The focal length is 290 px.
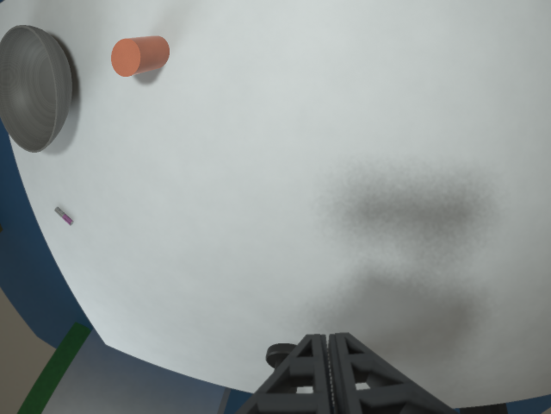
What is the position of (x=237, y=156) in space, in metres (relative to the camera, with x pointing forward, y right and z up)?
(0.317, -0.042, 0.055)

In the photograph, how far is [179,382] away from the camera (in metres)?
1.109

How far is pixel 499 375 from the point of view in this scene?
470 mm

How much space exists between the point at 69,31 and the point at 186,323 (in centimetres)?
52.9

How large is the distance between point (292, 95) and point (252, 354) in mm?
495

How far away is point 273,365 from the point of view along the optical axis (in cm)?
51.4

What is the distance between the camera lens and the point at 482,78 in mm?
214

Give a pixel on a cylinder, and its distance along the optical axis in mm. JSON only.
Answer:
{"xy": [139, 54], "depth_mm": 222}

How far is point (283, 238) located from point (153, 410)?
1160 mm

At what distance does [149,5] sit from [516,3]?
0.371m

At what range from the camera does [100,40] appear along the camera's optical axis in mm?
269

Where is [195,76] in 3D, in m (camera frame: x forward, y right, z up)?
(0.277, -0.085, 0.135)

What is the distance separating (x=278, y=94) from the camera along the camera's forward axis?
27.2 cm

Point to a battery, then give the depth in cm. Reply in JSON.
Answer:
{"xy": [64, 216], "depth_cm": 43.7}

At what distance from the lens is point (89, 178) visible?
0.385 metres

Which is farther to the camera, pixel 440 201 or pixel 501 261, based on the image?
pixel 501 261

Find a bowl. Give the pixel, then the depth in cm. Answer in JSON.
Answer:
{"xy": [32, 86], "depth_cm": 30.9}

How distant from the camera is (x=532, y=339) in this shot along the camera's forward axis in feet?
1.272

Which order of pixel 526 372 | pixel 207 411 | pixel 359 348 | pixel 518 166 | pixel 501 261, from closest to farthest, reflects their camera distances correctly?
pixel 359 348
pixel 518 166
pixel 501 261
pixel 526 372
pixel 207 411

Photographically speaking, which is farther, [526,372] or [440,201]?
[526,372]
